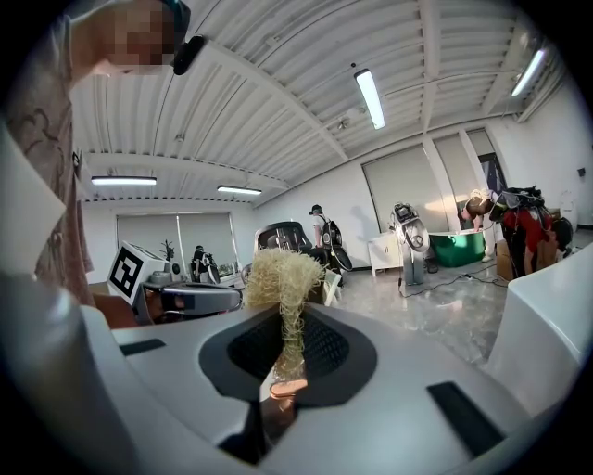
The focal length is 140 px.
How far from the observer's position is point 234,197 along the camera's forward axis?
14.594 feet

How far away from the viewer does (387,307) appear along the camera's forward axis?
144.7cm

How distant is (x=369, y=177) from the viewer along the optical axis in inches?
120.63

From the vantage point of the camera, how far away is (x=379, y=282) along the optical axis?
2.211 metres

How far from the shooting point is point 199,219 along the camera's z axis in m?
3.935

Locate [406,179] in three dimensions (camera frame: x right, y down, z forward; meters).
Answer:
(2.503, -1.232, 2.553)

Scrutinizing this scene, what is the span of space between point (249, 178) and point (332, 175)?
84.59 inches

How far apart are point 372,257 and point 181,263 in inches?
192.82

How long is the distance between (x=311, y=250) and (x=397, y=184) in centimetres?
318.0

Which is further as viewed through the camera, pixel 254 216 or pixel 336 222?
pixel 254 216

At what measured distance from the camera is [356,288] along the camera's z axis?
225.1cm

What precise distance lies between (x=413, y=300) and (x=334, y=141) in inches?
116.15

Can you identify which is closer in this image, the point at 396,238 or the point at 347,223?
the point at 396,238

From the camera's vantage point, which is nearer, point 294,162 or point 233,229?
point 294,162

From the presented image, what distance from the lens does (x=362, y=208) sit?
315.4cm

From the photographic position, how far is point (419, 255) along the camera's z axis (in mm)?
1673

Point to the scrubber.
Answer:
[279,279]

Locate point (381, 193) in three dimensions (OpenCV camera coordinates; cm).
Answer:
(202.7, -96.1, 293.4)
